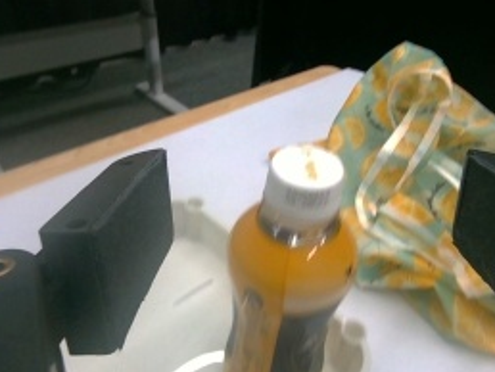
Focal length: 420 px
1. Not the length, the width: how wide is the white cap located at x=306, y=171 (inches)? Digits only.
1.2
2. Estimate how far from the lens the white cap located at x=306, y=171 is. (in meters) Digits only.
0.174
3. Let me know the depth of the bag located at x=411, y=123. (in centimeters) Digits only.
35.7
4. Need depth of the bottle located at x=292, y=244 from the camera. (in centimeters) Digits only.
17.6
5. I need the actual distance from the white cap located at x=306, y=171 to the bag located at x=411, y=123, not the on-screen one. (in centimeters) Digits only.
21.3
